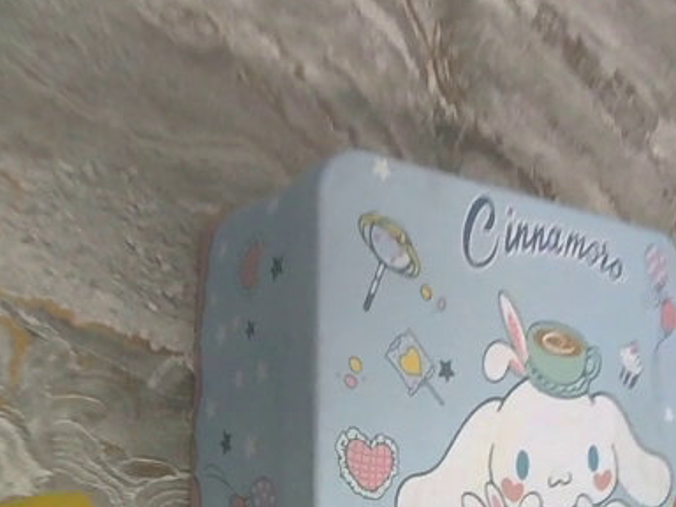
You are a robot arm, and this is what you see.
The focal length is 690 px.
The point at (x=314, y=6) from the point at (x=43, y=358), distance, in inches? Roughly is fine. about 7 in
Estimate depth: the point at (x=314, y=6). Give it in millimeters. about 279 mm
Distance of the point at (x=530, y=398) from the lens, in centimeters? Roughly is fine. about 20 cm
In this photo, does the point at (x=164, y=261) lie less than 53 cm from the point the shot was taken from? yep
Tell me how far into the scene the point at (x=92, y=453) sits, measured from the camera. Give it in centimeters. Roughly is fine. about 20 cm
